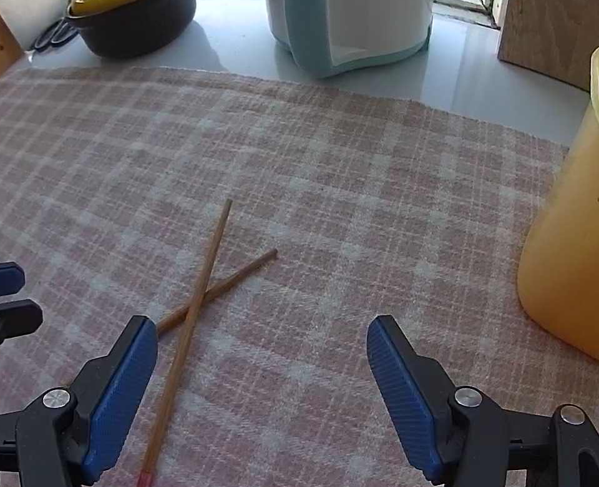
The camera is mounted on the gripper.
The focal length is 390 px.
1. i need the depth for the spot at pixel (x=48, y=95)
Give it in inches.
14.3 inches.
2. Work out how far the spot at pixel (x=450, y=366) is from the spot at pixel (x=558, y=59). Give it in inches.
13.2 inches.
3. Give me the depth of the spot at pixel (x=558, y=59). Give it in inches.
11.8 inches.
